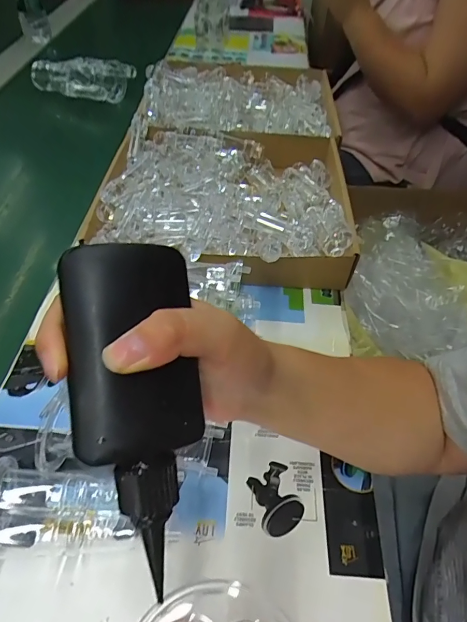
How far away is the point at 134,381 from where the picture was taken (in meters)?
0.17

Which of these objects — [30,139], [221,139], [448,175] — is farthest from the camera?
[30,139]

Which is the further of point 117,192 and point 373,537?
point 117,192

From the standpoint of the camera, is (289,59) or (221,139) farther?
(289,59)

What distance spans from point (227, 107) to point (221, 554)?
643mm

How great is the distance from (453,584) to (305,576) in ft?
0.45

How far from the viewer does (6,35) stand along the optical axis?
103.2 cm

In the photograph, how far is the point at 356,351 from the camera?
618 mm

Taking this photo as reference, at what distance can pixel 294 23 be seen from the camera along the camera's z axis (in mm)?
1262

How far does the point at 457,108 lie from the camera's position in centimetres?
71.6

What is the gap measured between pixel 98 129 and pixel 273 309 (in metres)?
0.70

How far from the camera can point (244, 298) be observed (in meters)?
0.40

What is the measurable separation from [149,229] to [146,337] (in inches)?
12.49

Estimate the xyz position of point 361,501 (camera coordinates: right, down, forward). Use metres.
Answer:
(0.103, 0.153, 0.331)

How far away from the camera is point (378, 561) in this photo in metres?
0.30

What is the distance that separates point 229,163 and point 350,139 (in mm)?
408

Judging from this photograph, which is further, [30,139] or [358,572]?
[30,139]

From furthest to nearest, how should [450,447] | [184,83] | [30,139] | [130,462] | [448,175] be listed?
1. [30,139]
2. [448,175]
3. [184,83]
4. [450,447]
5. [130,462]

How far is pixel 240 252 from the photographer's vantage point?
475mm

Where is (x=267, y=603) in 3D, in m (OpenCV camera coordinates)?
(0.015, 0.126, 0.177)

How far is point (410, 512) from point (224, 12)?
111.1 centimetres

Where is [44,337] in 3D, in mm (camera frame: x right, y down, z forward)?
(-75, 11, 164)

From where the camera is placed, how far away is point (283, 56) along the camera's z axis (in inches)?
41.92
